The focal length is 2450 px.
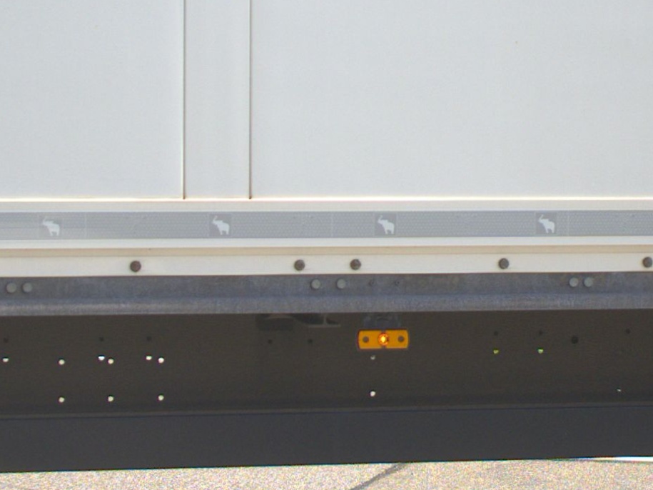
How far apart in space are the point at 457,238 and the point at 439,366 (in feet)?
0.89

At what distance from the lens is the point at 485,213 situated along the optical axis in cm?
508

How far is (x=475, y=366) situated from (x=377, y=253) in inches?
11.8

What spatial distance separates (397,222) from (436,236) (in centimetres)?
29

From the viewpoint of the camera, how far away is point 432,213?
5058mm

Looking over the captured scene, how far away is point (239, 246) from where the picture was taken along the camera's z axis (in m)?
4.64

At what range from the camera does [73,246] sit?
181 inches

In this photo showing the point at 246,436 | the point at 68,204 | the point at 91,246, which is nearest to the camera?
the point at 91,246

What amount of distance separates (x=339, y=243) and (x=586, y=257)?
0.49m

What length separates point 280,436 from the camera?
23.7 ft

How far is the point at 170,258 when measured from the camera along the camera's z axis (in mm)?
4643

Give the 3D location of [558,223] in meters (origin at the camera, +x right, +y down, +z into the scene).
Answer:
(0.48, -0.04, 5.12)

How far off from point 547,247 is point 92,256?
89 cm

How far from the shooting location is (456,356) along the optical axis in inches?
189

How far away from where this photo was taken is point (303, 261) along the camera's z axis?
15.5 feet

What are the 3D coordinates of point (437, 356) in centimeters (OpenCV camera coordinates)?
(22, 22, 482)

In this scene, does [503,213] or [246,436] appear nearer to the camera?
[503,213]

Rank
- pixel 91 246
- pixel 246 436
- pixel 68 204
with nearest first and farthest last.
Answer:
pixel 91 246
pixel 68 204
pixel 246 436

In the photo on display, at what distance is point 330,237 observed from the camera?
4.67 metres

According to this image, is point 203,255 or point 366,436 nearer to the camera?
point 203,255

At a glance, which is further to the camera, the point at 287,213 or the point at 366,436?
the point at 366,436

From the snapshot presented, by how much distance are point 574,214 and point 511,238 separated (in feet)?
1.31

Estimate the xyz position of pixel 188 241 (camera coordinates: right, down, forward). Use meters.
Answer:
(-0.26, -0.01, 4.66)
